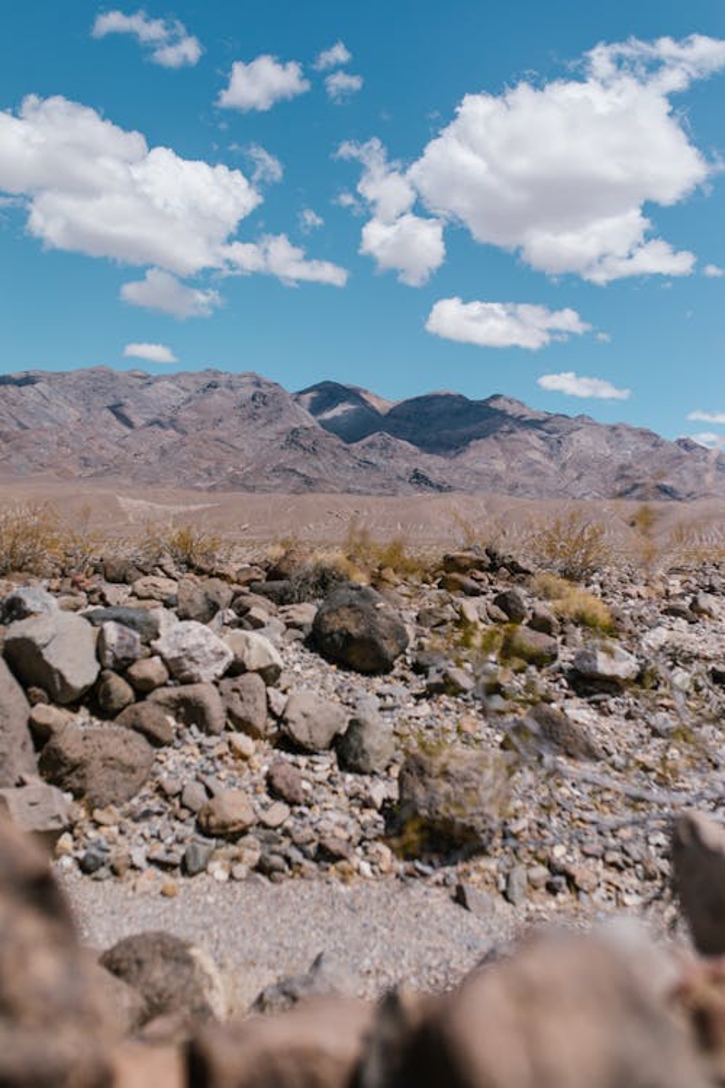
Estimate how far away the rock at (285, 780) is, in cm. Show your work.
Endpoints: (286, 761), (286, 804)
Real size ≈ 33.4 cm
Apparent size = 804 − 761 = 43 px
Focal length ≈ 700 px
Depth = focal length × real size / apparent size = 700 × 33.4 / 43 = 543.7 cm
